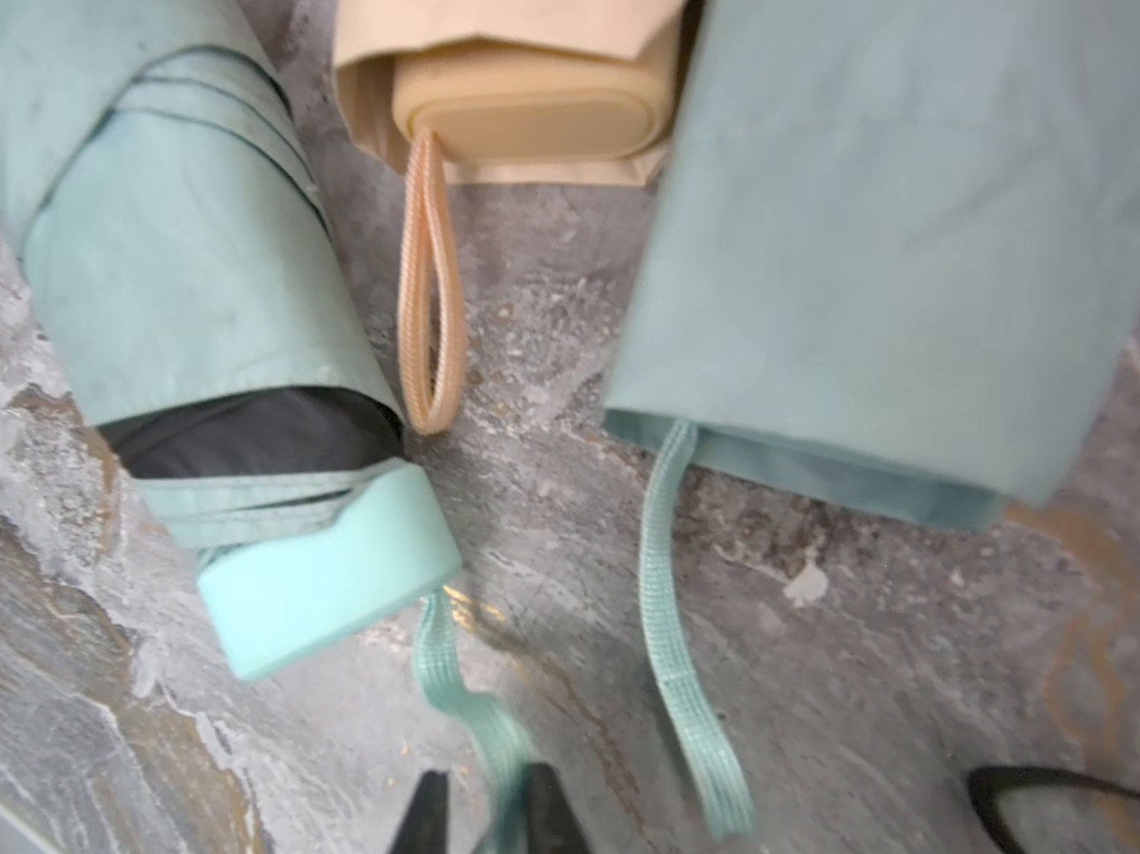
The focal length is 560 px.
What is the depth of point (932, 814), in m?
0.106
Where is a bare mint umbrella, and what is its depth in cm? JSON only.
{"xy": [189, 273], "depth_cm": 10.2}
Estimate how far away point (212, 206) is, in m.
0.104
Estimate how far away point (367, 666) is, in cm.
13.3
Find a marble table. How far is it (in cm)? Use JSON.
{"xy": [851, 682], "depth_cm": 10.9}
